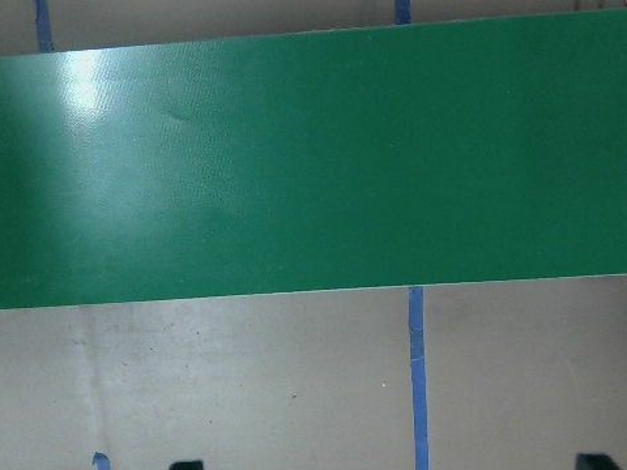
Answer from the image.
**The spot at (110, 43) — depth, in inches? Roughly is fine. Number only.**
17

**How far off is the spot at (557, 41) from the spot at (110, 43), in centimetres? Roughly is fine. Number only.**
29

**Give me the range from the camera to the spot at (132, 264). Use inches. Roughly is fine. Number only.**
14

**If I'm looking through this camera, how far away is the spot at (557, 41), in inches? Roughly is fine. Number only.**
13

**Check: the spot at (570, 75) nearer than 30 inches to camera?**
yes

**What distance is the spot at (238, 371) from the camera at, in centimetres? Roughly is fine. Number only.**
46

